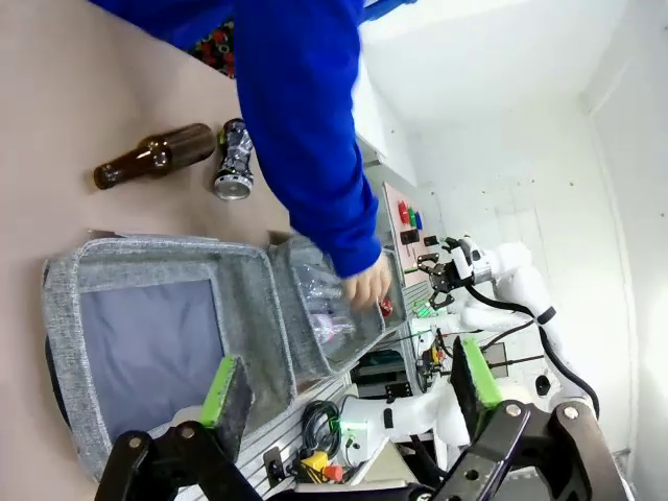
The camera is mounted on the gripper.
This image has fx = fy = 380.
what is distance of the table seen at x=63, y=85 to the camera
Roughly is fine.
0.31 meters
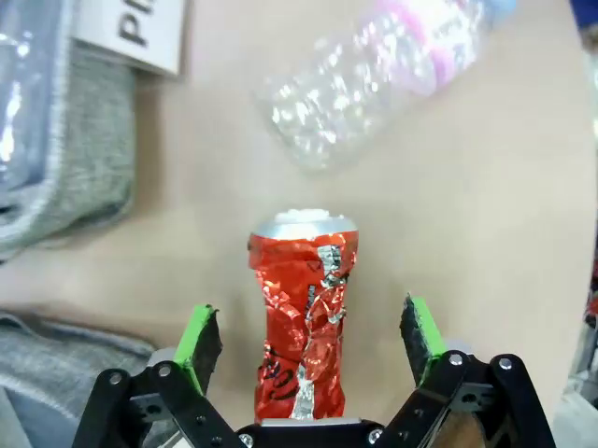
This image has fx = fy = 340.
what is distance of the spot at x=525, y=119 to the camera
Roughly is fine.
0.18 meters
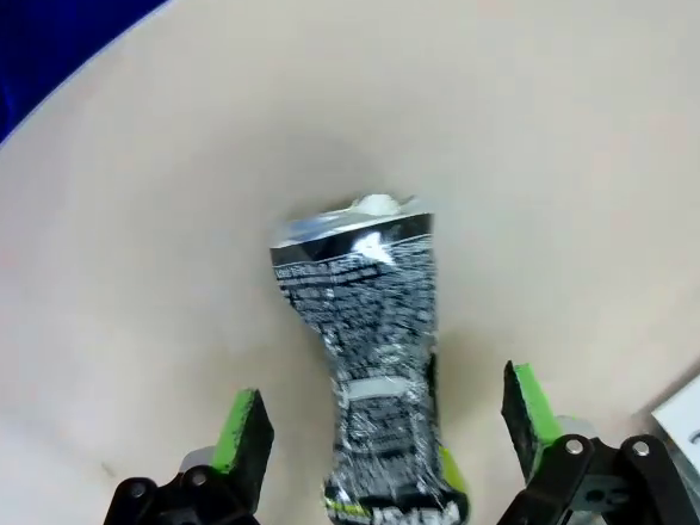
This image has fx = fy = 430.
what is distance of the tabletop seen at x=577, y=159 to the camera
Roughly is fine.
0.17 meters
